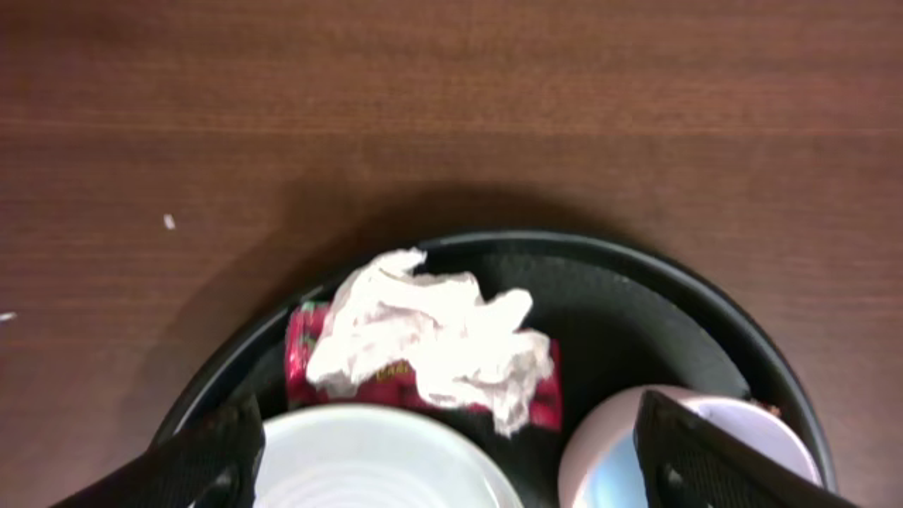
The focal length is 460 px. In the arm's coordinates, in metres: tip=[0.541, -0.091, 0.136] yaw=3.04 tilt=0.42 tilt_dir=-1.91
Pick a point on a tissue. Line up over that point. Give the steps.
Tissue: pixel (423, 332)
Spot straight below the gripper: (424, 320)
Error right in the image ≈ 0.000 m
Error up in the image ≈ -0.006 m
Image right, in the arm's axes = (cos(yaw), sin(yaw)) = (cos(3.04), sin(3.04)) = (-0.995, 0.101)
Image up, in the arm's axes = (-sin(yaw), cos(yaw)) = (-0.101, -0.995)
Move = error right * image right + error up * image up = 0.000 * (-0.995, 0.101) + (-0.006) * (-0.101, -0.995) = (0.001, 0.006) m
New position = tip + move = (0.541, -0.091) + (0.001, 0.006) = (0.542, -0.085) m
Length of the move = sqrt(0.001^2 + 0.006^2) = 0.006 m
Lined up before the move (within 0.02 m)? 0.006 < 0.02, so yes
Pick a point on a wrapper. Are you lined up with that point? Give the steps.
Wrapper: pixel (301, 360)
Spot straight below the gripper: (424, 320)
Error right in the image ≈ -0.056 m
Error up in the image ≈ -0.021 m
Image right, in the arm's axes = (cos(yaw), sin(yaw)) = (cos(3.04), sin(3.04)) = (-0.995, 0.101)
Image up, in the arm's axes = (-sin(yaw), cos(yaw)) = (-0.101, -0.995)
Move = error right * image right + error up * image up = -0.056 * (-0.995, 0.101) + (-0.021) * (-0.101, -0.995) = (0.058, 0.015) m
New position = tip + move = (0.541, -0.091) + (0.058, 0.015) = (0.599, -0.076) m
Length of the move = sqrt(0.058^2 + 0.015^2) = 0.060 m
Lined up (within 0.02 m)? 0.060 >= 0.02, so no
